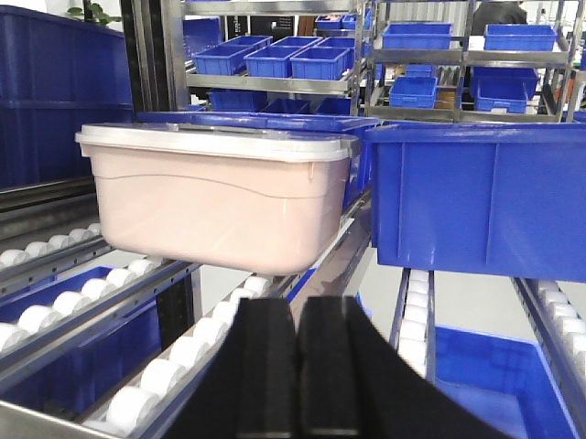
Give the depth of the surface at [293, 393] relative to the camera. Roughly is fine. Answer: approx. 8 cm
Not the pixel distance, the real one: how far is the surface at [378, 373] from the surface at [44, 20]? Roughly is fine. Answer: approx. 89 cm
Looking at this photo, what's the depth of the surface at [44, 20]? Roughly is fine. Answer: approx. 78 cm
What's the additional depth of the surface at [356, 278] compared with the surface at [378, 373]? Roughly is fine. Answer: approx. 41 cm
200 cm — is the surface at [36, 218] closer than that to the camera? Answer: yep
